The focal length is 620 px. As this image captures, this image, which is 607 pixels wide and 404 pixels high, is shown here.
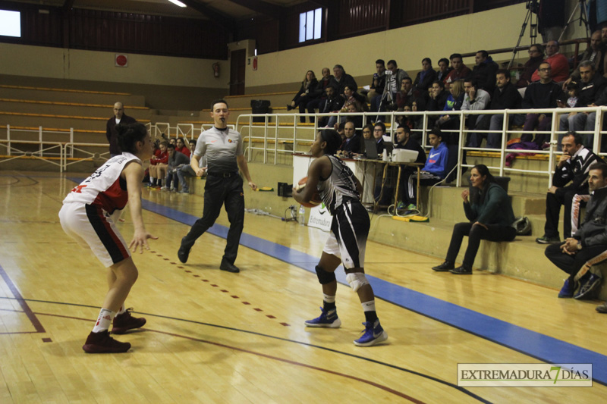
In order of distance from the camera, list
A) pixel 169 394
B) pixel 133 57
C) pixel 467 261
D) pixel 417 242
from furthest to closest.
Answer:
pixel 133 57, pixel 417 242, pixel 467 261, pixel 169 394

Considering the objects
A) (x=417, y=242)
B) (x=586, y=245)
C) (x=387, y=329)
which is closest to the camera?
(x=387, y=329)

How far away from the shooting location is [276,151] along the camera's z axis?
1386 centimetres

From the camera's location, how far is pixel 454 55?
39.3 ft

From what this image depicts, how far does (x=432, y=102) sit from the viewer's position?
36.1 feet

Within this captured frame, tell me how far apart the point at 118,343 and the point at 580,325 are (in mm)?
3764

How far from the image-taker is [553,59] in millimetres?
10570

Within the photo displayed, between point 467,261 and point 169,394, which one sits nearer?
point 169,394

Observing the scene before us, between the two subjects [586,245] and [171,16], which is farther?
[171,16]

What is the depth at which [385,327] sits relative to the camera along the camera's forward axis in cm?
499

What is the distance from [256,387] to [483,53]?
367 inches

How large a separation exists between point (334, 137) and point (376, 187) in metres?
5.13

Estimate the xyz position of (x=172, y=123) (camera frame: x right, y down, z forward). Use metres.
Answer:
(-5.18, -3.10, 24.38)

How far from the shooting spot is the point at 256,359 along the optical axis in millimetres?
4051

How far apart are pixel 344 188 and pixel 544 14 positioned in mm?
9934

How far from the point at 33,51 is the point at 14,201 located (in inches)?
571

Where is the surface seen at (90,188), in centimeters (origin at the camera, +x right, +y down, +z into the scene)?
(-141, -9, 407)

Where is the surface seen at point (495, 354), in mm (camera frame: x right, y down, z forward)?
(1367, 1084, 4375)

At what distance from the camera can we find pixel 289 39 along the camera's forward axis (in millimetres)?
23188

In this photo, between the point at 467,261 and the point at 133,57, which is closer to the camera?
the point at 467,261

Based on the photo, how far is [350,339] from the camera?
182 inches

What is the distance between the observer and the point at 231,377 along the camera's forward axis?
12.2 ft

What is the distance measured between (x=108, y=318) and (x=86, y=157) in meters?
19.3
